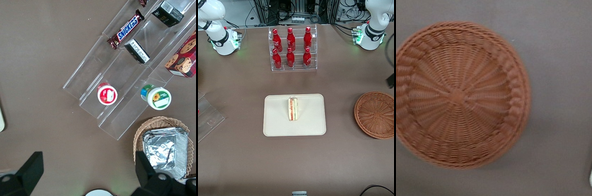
[INFO] the basket near (457, 95) distance to camera: 583 millimetres
[INFO] lens-to-pixel (495, 184) distance: 619 millimetres
[INFO] depth at pixel (489, 192): 621 millimetres
[INFO] range to pixel (568, 126): 597 millimetres
[INFO] depth of pixel (496, 22): 572 millimetres
